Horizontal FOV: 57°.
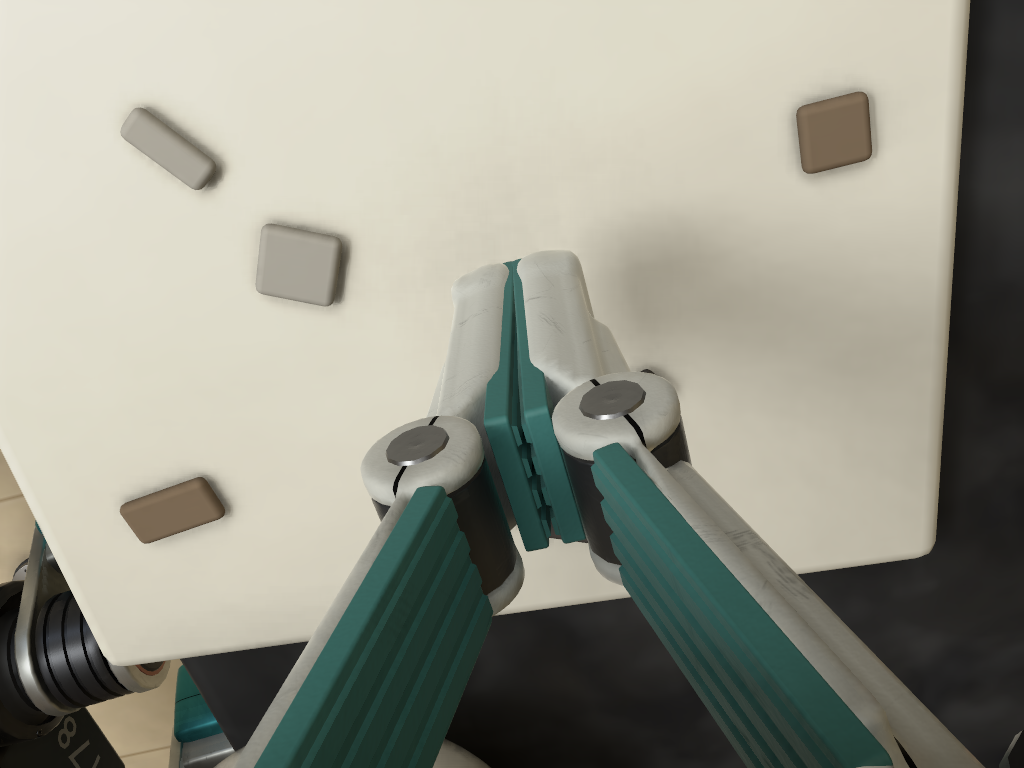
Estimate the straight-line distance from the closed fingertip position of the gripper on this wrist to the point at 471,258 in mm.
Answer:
50

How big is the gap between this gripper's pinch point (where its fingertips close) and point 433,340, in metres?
0.057

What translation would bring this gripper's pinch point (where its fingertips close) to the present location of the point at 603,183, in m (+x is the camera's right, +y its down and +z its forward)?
(0.017, -0.038, 0.035)

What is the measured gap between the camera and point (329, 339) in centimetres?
22.4

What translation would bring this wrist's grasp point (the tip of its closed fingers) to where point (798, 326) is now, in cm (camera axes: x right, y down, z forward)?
(6.5, -0.7, 5.2)

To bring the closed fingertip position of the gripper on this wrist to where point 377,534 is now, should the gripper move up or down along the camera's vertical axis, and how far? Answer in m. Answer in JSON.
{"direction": "down", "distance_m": 0.024}

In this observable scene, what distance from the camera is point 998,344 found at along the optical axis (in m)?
0.242

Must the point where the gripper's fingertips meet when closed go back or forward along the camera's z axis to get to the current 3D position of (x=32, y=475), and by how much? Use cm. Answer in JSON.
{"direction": "forward", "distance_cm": 6.8}

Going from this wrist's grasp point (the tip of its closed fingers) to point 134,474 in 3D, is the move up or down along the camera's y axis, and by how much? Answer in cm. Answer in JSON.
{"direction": "down", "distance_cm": 2.9}

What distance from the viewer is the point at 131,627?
265 millimetres

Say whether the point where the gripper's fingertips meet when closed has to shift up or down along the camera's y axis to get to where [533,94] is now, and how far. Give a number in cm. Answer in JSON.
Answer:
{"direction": "up", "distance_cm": 5.4}

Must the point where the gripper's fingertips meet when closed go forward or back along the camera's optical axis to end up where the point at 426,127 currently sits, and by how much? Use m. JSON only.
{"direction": "forward", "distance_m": 0.028}

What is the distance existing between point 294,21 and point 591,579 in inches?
6.26

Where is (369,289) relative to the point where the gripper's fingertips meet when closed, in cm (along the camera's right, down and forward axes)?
(-3.6, -1.6, 4.6)

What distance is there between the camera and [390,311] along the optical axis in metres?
0.221

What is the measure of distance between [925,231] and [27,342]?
21.0 centimetres

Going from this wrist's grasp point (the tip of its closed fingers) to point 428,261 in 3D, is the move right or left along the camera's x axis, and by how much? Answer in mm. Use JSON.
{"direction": "left", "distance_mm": 22}

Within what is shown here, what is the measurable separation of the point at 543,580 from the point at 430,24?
0.481ft

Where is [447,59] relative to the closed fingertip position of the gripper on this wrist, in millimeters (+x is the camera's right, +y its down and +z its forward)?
(-17, -61, 22)

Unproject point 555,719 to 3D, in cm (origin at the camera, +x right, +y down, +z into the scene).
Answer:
(1.4, 10.8, 30.4)
